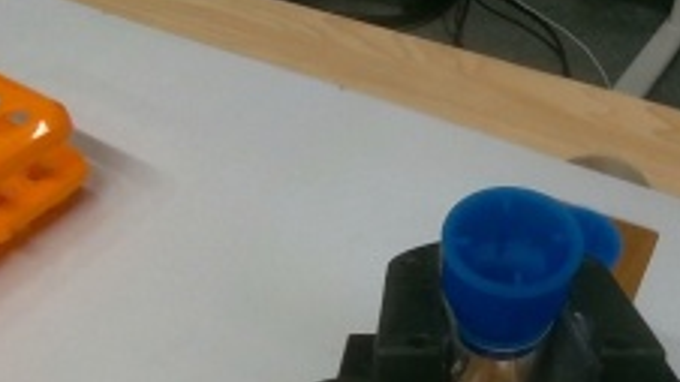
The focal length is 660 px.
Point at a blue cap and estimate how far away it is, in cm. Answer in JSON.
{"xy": [510, 233], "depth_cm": 8.4}
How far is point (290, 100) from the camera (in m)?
0.37
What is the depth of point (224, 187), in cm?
31.9
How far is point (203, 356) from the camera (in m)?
0.25
